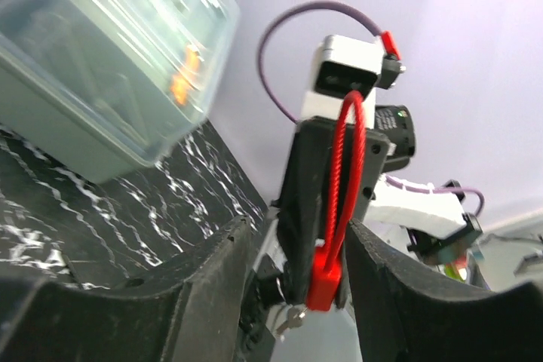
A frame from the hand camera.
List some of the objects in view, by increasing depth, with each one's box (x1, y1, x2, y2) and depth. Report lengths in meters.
1. orange object: [305, 90, 367, 311], 0.206 m
2. orange object: [170, 44, 201, 106], 0.370 m

